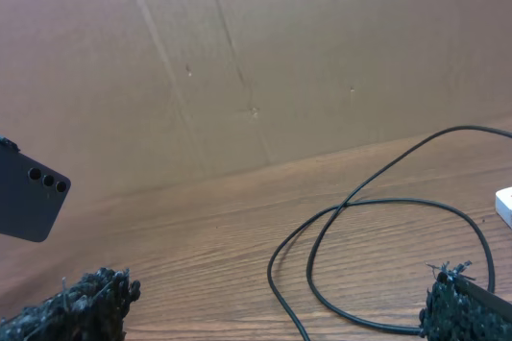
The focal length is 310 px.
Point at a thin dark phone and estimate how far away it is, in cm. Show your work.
Pixel: (23, 188)
Edges: (6, 233), (25, 156)
Size in pixels = sqrt((25 - 6)**2 + (233 - 156)**2) = 79 px
Real size ~ 7.5 cm
Depth = focal length * real size / size in pixels = 310 * 7.5 / 79 = 29.4 cm
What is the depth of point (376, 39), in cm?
53.2
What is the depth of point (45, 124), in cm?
69.9
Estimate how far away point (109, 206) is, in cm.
72.2
